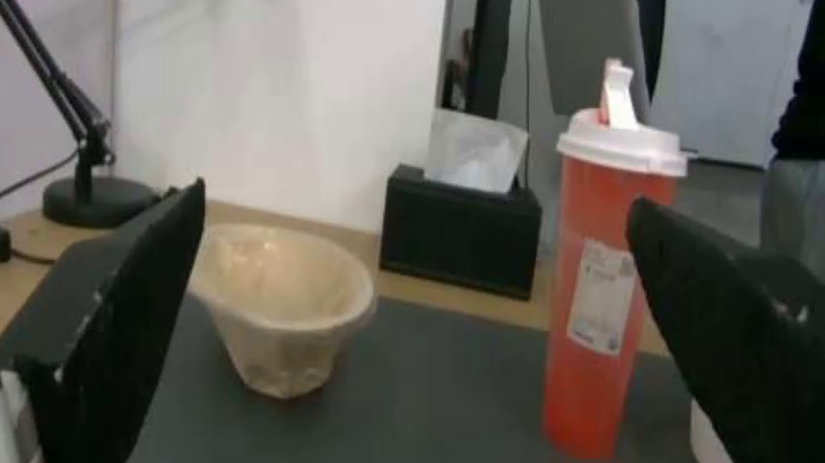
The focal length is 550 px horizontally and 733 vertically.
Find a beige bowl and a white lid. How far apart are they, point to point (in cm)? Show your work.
Beige bowl: at (284, 295), depth ≈ 51.9 cm
White lid: at (627, 145), depth ≈ 36.7 cm
Gap across the image ≈ 27.0 cm
Depth gap = 51.9 − 36.7 = 15.2 cm
Distance = √(gap across the image² + depth gap²) = √(27.0² + 15.2²) = 31.0 cm
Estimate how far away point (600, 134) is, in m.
0.379
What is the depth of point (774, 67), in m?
2.466
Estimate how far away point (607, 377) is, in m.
0.396
